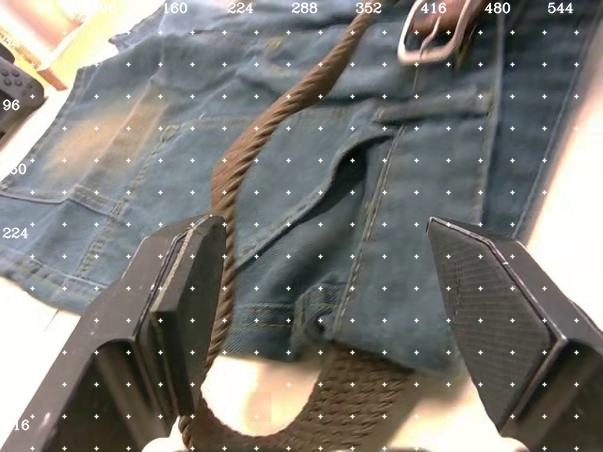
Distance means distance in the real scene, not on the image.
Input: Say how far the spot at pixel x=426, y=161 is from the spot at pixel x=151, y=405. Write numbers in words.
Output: Seventeen centimetres
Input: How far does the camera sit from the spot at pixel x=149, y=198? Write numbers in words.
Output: Twenty-nine centimetres
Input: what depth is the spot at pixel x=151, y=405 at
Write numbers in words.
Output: Seven centimetres
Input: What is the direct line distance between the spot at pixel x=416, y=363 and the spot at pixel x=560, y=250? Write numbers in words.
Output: Seven centimetres
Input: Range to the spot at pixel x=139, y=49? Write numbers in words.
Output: Forty-two centimetres
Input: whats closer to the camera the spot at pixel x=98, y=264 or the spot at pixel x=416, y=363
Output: The spot at pixel x=416, y=363
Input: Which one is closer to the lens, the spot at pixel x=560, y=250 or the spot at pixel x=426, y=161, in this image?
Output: The spot at pixel x=560, y=250
